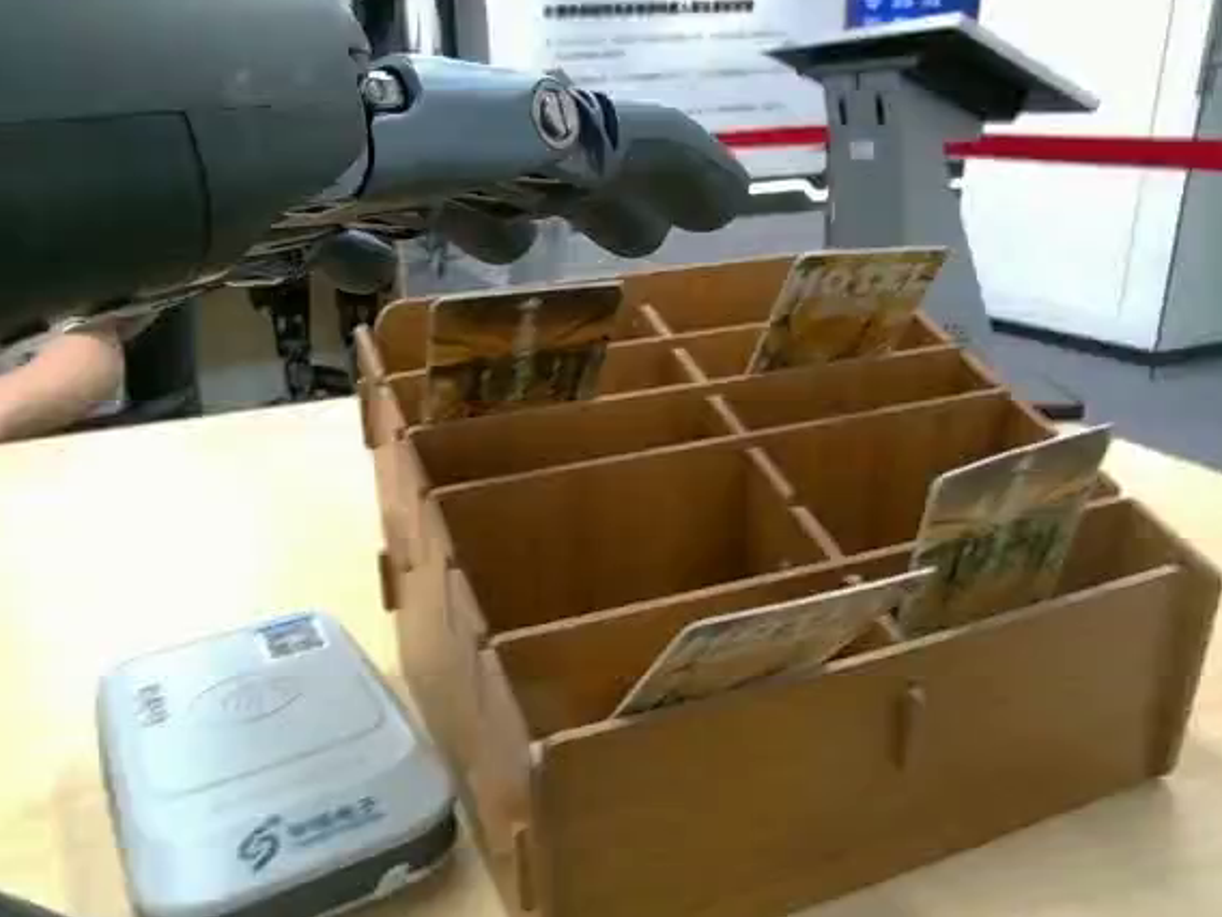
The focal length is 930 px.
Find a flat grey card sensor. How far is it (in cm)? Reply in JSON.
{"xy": [261, 784], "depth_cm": 24.8}
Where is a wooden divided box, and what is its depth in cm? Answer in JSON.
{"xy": [872, 709], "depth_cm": 21.9}
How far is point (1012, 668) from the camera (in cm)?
23.0
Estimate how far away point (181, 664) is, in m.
0.30
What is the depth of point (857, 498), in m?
0.29
